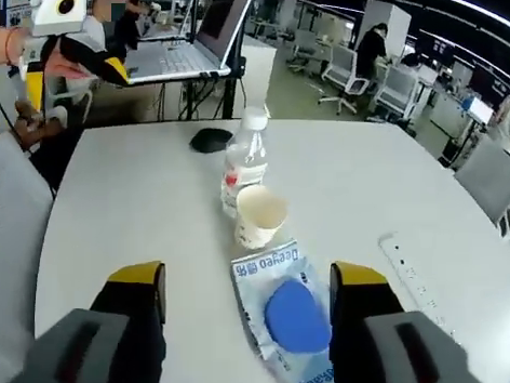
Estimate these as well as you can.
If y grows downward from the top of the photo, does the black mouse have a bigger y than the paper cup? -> no
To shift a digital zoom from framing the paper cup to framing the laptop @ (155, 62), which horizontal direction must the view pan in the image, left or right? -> left
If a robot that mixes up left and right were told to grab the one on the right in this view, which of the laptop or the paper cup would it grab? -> the laptop
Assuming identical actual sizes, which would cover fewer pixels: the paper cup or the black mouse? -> the black mouse
